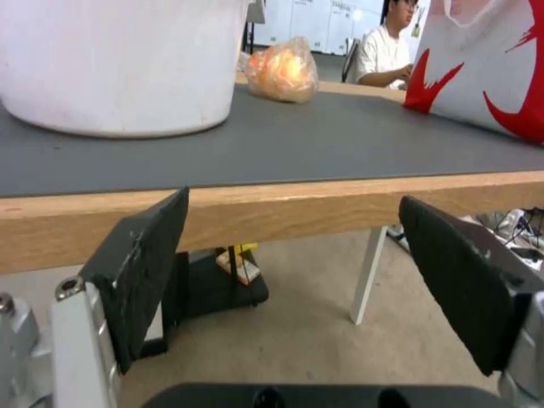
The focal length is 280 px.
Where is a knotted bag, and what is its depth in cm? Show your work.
Location: (284, 70)
Edges: (247, 84), (315, 65)
Apparent size = √((315 - 247)² + (84 - 65)²) = 71 px
Actual size ≈ 11.0 cm
Depth = focal length × actual size / apparent size = 280 × 11.0 / 71 = 43.4 cm
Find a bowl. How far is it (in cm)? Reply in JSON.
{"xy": [122, 63], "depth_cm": 18.6}
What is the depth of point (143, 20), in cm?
18.0
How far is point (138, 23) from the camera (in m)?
0.179
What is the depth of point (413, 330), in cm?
125.3
